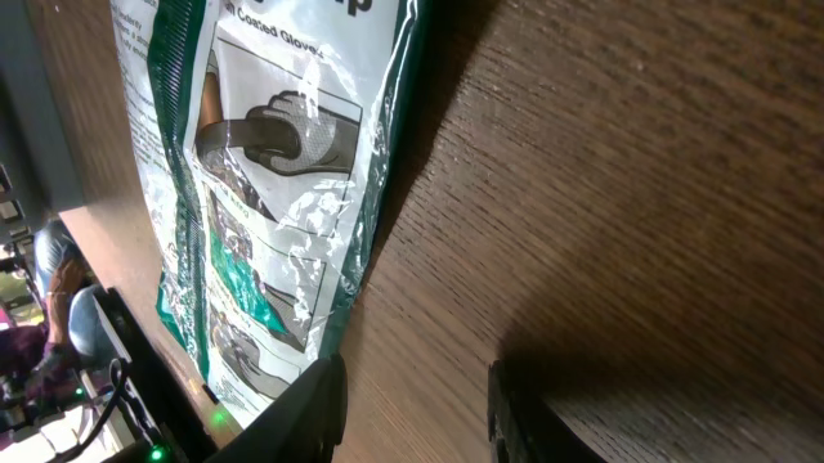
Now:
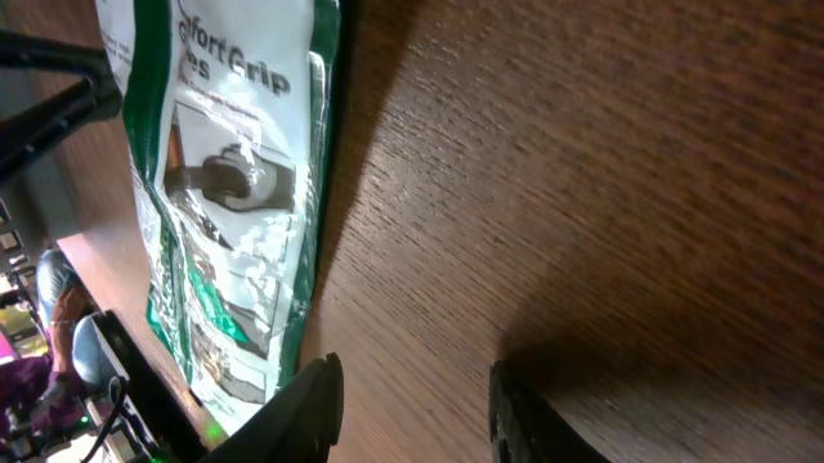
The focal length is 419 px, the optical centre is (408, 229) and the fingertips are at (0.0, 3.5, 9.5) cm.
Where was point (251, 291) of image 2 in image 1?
[294, 272]
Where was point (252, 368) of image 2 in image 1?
[286, 362]
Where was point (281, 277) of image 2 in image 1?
[329, 256]
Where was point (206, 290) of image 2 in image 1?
[238, 270]
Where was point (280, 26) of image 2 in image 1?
out of view
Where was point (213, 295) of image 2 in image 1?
[246, 276]
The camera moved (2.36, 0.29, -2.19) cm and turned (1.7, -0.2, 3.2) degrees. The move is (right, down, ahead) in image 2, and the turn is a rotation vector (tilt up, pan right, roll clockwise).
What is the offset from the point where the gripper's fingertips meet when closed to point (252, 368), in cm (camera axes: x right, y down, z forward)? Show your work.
Same point in image 1: (286, 362)
Lens distortion: small
With the camera's turn undone = (286, 362) rotated by (-1.7, 0.2, -3.2) degrees = (294, 382)
Shift in x = 294 − 252 = 42 px
Pixels from centre = 294 − 408 = -114 px
Depth = (focal length × move right − pixels from centre × move ahead) / shift = (419 × 2.36 − (-114) × (-2.19)) / 42 = (988.84 − 249.66) / 42 = 739.18 / 42 = 17.6 cm
Right of the camera = (x − centre x) × depth / focal length = (252 − 408) × 17.6 / 419 = -6.6 cm
Down from the camera = (y − centre y) × depth / focal length = (368 − 229) × 17.6 / 419 = 5.8 cm
Offset = (right, down, depth) − fingertips = (-6.6, 5.8, 17.6) − (0.0, 3.5, 9.5) = (-6.6, 2.3, 8.1) cm
If I closed now, would that point be between the fingertips? no
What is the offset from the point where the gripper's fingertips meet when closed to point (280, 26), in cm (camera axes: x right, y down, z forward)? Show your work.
Same point in image 1: out of view, so can't triangulate
Depth by eye ≈ 8.8 cm
Right of the camera = (x − centre x) × depth / focal length = (280 − 408) × 8.8 / 419 = -2.7 cm
Down from the camera = (y − centre y) × depth / focal length = (26 − 229) × 8.8 / 419 = -4.3 cm
Offset = (right, down, depth) − fingertips = (-2.7, -4.3, 8.8) − (0.0, 3.5, 9.5) = (-2.7, -7.8, -0.7) cm
If I closed now, would that point be between the fingertips? no
